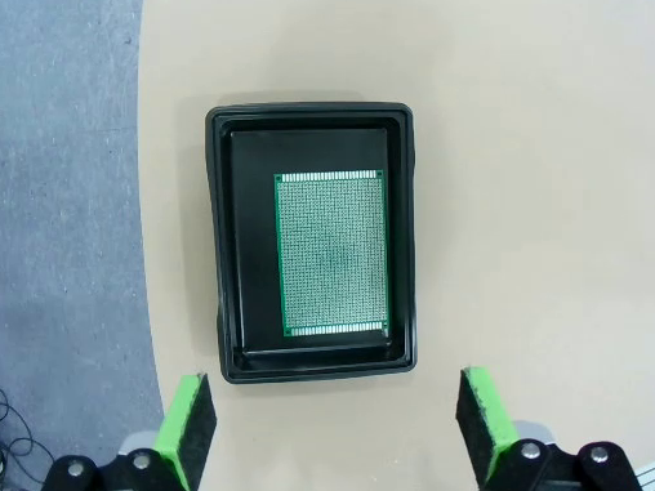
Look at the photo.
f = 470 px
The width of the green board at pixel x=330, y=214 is 7.8 centimetres.
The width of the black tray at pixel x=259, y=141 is 13.3 centimetres.
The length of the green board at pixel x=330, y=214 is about 11.8 centimetres.
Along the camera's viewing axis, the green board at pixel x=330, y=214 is 33.5 centimetres out.
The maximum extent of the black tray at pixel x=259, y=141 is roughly 18.9 centimetres.
